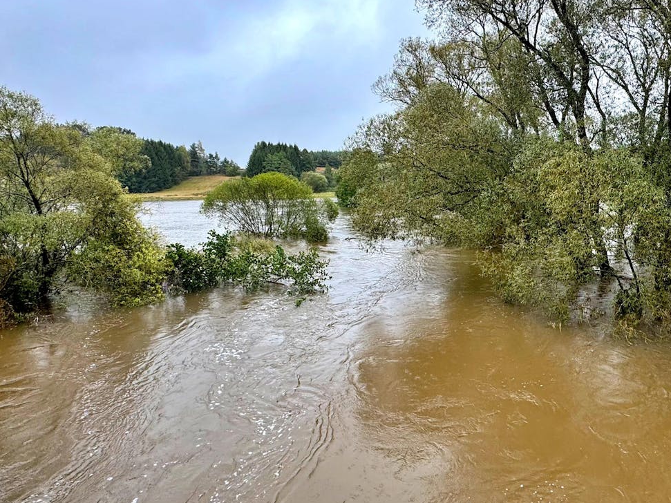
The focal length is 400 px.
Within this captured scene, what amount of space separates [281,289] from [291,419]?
8.19m

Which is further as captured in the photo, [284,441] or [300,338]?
[300,338]

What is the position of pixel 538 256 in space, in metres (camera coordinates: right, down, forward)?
(4.62, 0.12, 8.21)

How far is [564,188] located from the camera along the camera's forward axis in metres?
7.38

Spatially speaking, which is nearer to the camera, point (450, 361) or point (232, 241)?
point (450, 361)

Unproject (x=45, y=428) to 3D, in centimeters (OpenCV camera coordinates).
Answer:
(-430, 271, 732)

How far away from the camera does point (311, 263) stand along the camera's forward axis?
1441cm

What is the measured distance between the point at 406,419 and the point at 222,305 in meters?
8.39

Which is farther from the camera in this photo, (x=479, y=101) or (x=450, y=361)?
(x=479, y=101)

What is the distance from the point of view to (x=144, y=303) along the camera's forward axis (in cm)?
1359

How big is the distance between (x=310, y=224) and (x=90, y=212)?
1313cm

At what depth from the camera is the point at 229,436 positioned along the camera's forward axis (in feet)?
21.5

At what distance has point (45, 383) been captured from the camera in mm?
8793

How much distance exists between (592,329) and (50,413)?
11.0 m

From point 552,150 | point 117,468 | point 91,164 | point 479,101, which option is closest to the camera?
point 117,468

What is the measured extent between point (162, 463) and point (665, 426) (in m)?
7.27

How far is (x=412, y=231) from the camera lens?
12.8 m

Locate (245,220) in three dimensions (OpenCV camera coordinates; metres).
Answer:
(-4.91, -1.92, 24.96)

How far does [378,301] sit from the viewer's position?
505 inches

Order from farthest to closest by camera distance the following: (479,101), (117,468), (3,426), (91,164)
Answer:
(479,101) → (91,164) → (3,426) → (117,468)

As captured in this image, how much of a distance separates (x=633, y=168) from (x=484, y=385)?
5.65 m

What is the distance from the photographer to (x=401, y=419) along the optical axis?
644cm

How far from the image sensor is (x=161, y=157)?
274 ft
